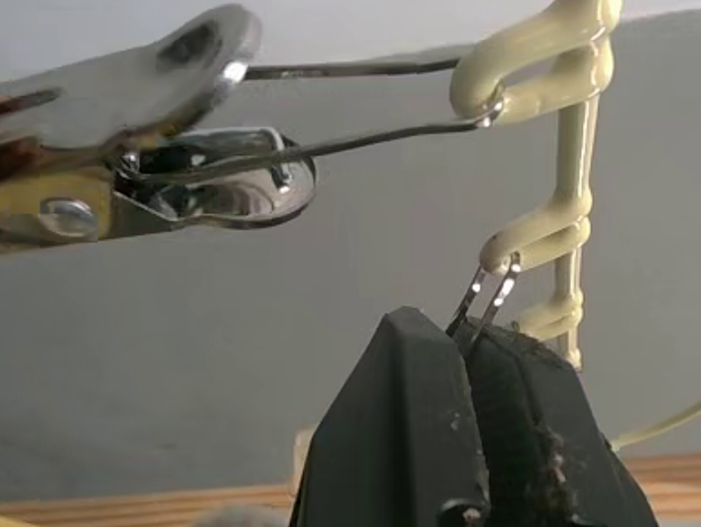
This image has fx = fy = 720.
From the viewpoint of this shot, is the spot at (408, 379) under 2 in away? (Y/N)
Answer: N
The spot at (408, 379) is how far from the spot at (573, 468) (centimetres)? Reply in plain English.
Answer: Going straight from the spot at (573, 468) to the spot at (408, 379) covers 1.8 cm.
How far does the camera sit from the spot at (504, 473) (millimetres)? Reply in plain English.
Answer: The depth of the spot at (504, 473) is 67 mm.
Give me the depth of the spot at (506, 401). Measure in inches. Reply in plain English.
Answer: The spot at (506, 401) has a depth from the camera of 2.9 in.
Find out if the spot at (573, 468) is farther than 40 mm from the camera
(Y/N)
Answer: Y
